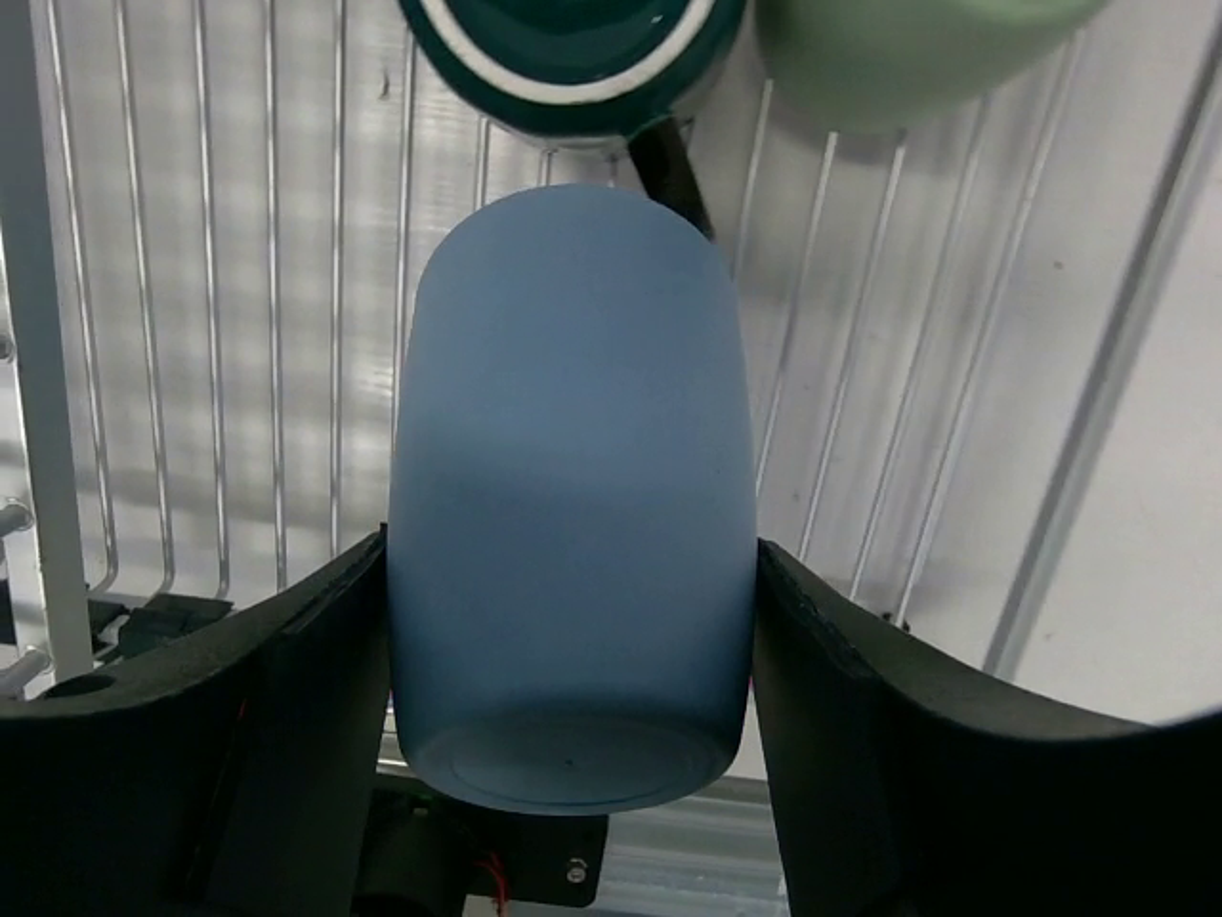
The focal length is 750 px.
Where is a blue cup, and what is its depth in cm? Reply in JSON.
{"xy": [564, 480], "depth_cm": 11.4}
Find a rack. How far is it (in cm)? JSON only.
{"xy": [189, 287], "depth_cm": 31.4}
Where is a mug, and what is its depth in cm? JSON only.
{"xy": [575, 48], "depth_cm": 16.4}
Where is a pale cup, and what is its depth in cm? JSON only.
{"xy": [900, 48], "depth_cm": 16.2}
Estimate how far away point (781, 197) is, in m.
0.297
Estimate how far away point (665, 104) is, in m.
0.171
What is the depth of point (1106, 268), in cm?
30.3
